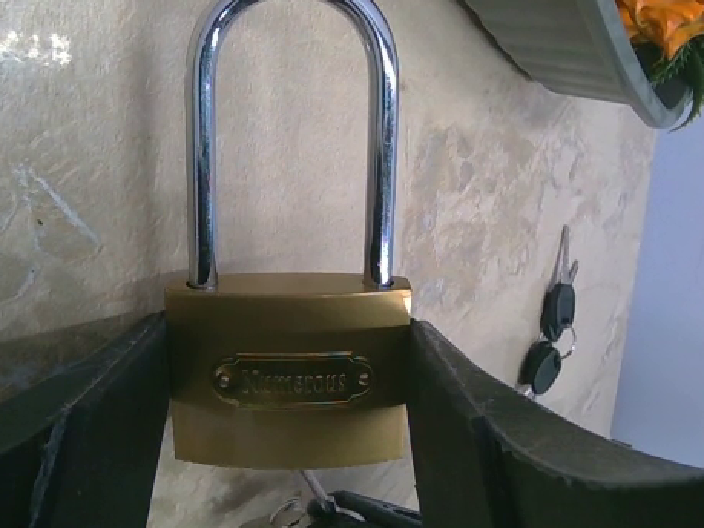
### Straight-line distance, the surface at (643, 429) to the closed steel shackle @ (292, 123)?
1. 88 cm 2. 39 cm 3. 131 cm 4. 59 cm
4

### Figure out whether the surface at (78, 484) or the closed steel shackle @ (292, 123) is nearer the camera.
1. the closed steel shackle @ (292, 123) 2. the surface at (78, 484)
2

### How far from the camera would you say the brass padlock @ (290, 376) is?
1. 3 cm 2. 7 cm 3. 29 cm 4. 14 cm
4

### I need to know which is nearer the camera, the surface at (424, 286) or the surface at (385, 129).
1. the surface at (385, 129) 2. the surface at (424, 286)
1

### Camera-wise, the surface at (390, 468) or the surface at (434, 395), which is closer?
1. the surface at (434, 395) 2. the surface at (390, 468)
1

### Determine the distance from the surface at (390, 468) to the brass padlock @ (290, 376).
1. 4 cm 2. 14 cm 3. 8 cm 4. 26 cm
2

